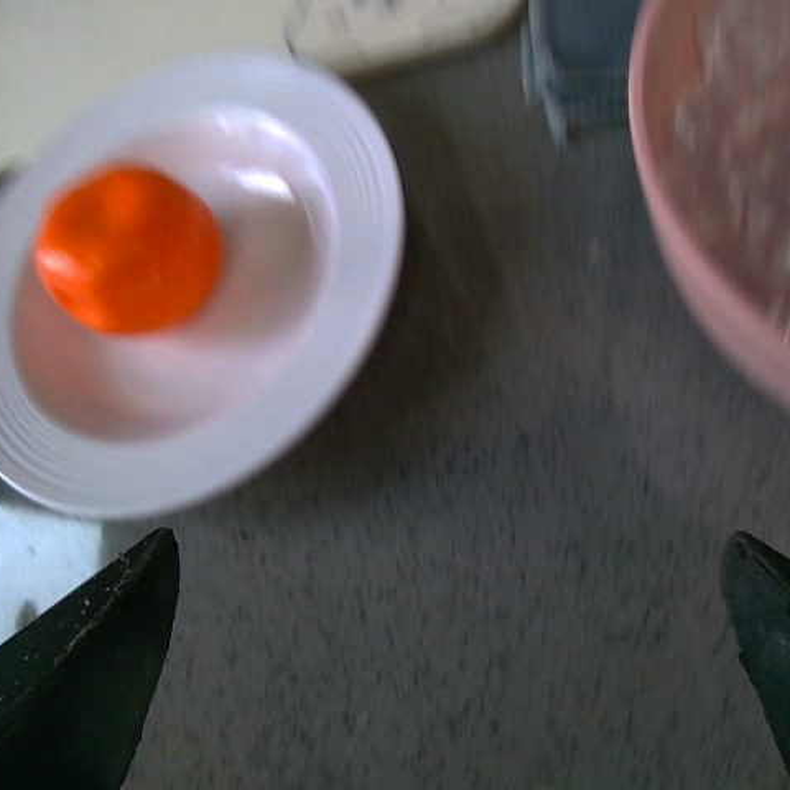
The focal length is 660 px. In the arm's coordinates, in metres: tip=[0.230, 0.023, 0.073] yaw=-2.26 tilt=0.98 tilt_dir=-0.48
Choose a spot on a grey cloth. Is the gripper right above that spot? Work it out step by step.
Grey cloth: at (578, 40)
Going straight down, the gripper lands at: (532, 632)
Error right in the picture ≈ 0.039 m
Error up in the picture ≈ 0.236 m
Picture right, in the arm's axes = (cos(yaw), sin(yaw)) = (cos(-2.26), sin(-2.26)) = (-0.636, -0.772)
Picture up, in the arm's axes = (-sin(yaw), cos(yaw)) = (0.772, -0.636)
Move = error right × picture right + error up × picture up = 0.039 × (-0.636, -0.772) + 0.236 × (0.772, -0.636) = (0.157, -0.180) m
Goal = tip + move = (0.230, 0.023) + (0.157, -0.180) = (0.387, -0.157) m
Distance to move = √(0.157² + (-0.180)²) = 0.239 m
Lined up (within 0.02 m)? 0.239 ≥ 0.02, so no
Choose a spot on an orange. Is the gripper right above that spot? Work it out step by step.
Orange: at (127, 246)
Going straight down, the gripper lands at: (532, 632)
Error right in the picture ≈ -0.135 m
Error up in the picture ≈ 0.134 m
Picture right, in the arm's axes = (cos(yaw), sin(yaw)) = (cos(-2.26), sin(-2.26)) = (-0.636, -0.772)
Picture up, in the arm's axes = (-sin(yaw), cos(yaw)) = (0.772, -0.636)
Move = error right × picture right + error up × picture up = -0.135 × (-0.636, -0.772) + 0.134 × (0.772, -0.636) = (0.189, 0.019) m
Goal = tip + move = (0.230, 0.023) + (0.189, 0.019) = (0.419, 0.042) m
Distance to move = √(0.189² + 0.019²) = 0.190 m
Lined up (within 0.02 m)? 0.190 ≥ 0.02, so no
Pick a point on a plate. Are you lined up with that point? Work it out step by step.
Plate: at (102, 427)
Going straight down, the gripper lands at: (532, 632)
Error right in the picture ≈ -0.168 m
Error up in the picture ≈ 0.079 m
Picture right, in the arm's axes = (cos(yaw), sin(yaw)) = (cos(-2.26), sin(-2.26)) = (-0.636, -0.772)
Picture up, in the arm's axes = (-sin(yaw), cos(yaw)) = (0.772, -0.636)
Move = error right × picture right + error up × picture up = -0.168 × (-0.636, -0.772) + 0.079 × (0.772, -0.636) = (0.168, 0.079) m
Goal = tip + move = (0.230, 0.023) + (0.168, 0.079) = (0.398, 0.102) m
Distance to move = √(0.168² + 0.079²) = 0.186 m
Lined up (within 0.02 m)? 0.186 ≥ 0.02, so no
